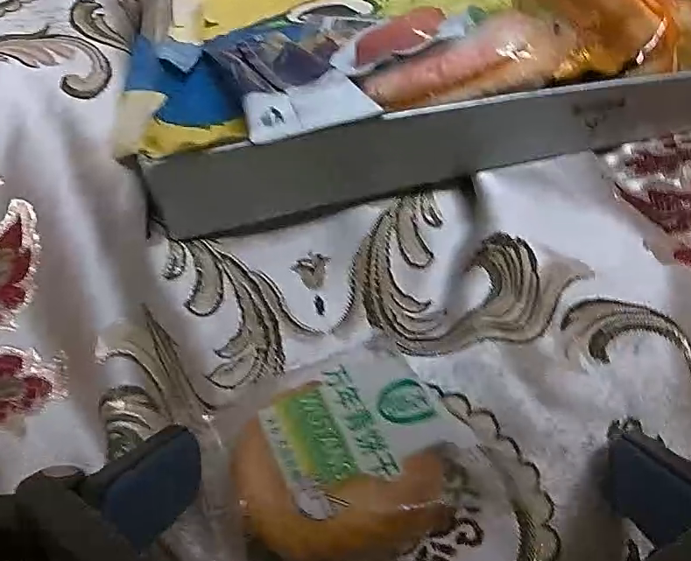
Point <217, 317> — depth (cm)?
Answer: Roughly 22.2 cm from the viewpoint.
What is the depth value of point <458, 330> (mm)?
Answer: It's 200 mm away.
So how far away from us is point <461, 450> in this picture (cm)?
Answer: Maybe 15.2 cm.
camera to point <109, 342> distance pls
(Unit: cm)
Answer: About 16.5 cm from the camera.
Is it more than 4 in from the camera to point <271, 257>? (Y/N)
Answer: Y
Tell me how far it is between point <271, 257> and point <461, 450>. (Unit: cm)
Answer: Straight line: 11.6 cm.
